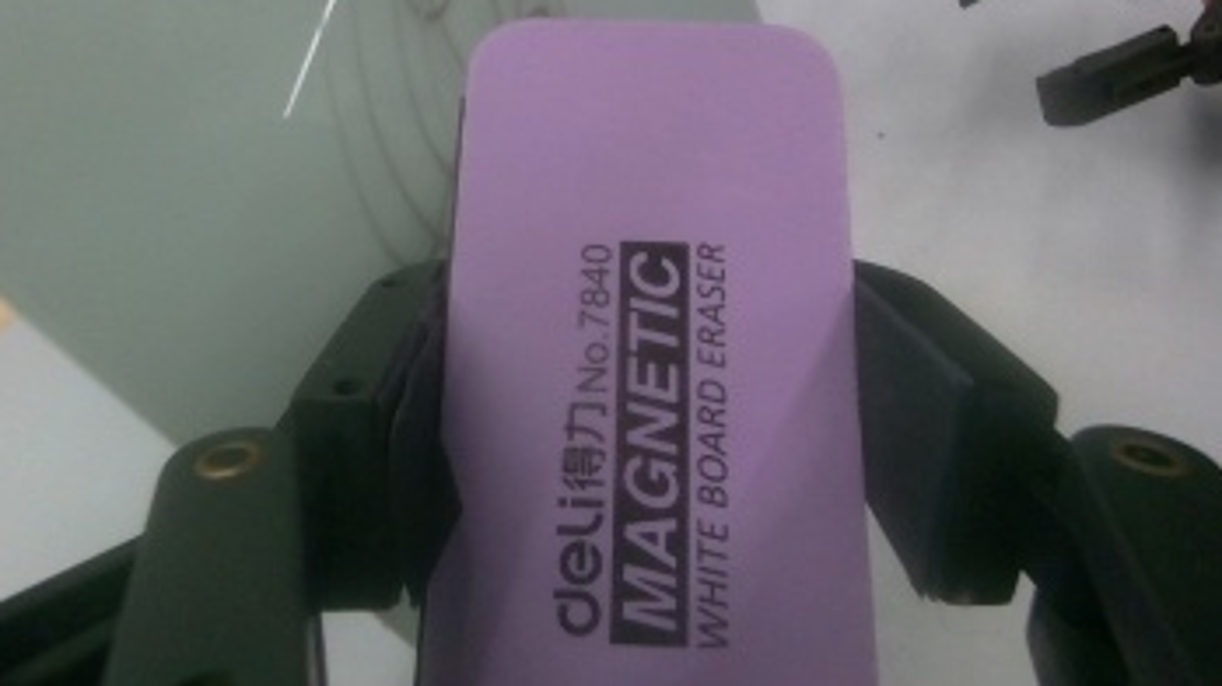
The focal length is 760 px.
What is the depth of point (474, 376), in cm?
7.9
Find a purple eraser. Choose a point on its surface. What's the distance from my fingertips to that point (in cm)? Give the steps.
Where the fingertips would meet: at (632, 320), depth ≈ 11.4 cm
Purple eraser: at (653, 565), depth ≈ 7.6 cm
Forward = object depth − fingertip depth = 7.6 − 11.4 = -3.8 cm
Right of the fingertips ≈ -0.1 cm
Down from the fingertips ≈ 2.2 cm
Straight-line distance = √(forward² + right² + down²) = √((-3.8)² + (-0.1)² + 2.2²) = 4.4 cm
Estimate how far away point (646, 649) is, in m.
0.075
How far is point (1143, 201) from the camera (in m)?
0.311
